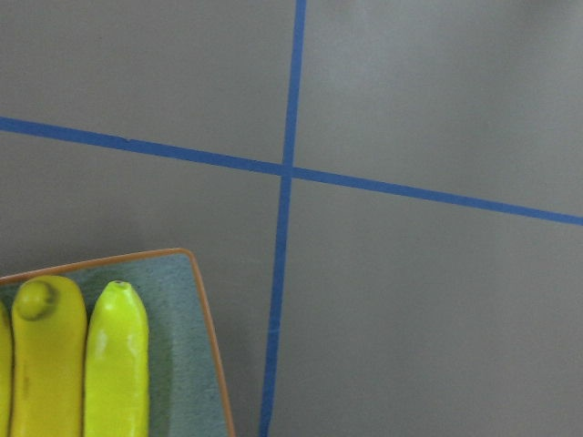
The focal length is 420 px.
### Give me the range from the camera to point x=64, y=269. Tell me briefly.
Point x=64, y=269 sits about 257 millimetres away.

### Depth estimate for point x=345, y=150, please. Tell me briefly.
399 millimetres, roughly.

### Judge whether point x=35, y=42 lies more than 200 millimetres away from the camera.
yes

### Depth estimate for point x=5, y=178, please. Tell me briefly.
It's 301 millimetres away.

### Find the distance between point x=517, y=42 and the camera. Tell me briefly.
The camera is 496 millimetres from point x=517, y=42.

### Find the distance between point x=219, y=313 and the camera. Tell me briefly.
Approximately 340 millimetres.

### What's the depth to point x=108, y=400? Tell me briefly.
Looks like 245 millimetres.

